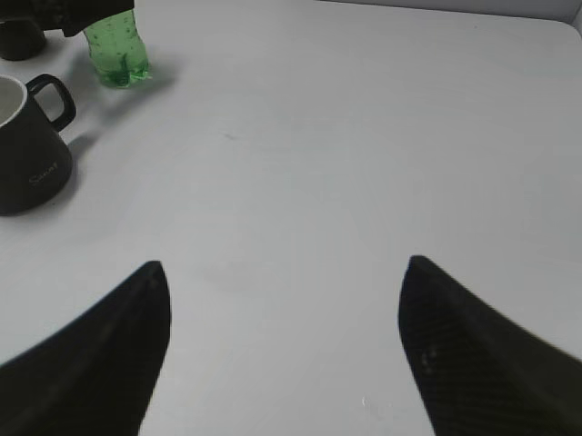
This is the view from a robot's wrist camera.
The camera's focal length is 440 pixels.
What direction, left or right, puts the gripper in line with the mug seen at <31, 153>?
Left.
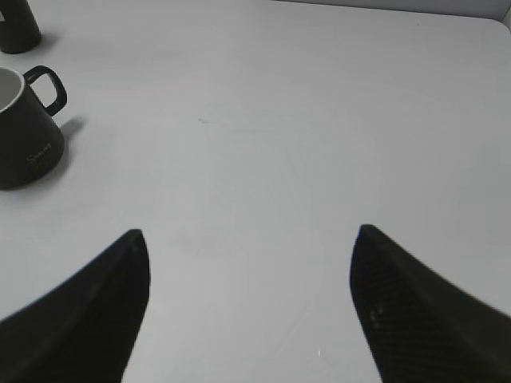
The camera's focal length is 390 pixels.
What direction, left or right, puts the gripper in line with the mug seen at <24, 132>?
Left.
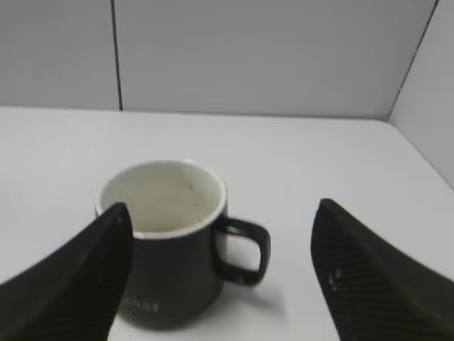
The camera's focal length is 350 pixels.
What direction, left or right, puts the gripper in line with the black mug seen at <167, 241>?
Left.
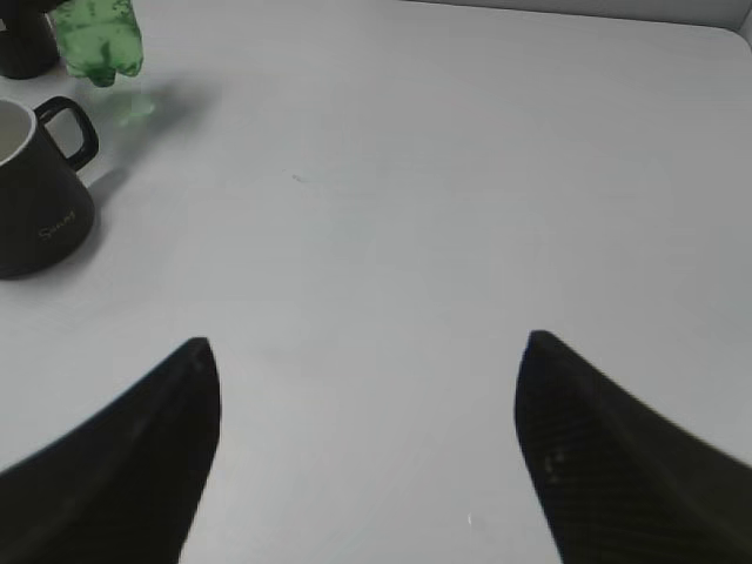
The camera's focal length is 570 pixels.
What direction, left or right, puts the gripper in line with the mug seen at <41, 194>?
Left.
